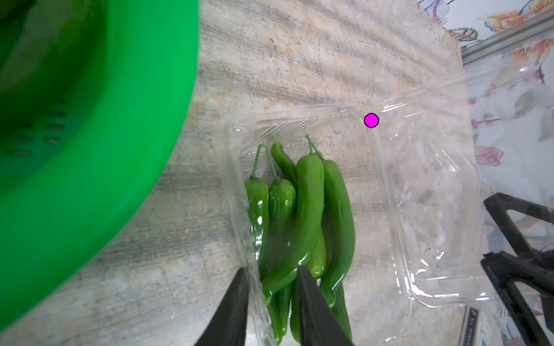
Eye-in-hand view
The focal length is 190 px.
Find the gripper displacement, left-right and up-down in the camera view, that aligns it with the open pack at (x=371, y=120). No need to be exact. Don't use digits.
Right one hundred twenty-seven millimetres / up twenty-six millimetres
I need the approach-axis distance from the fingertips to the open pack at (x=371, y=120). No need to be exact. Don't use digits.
One hundred ninety millimetres
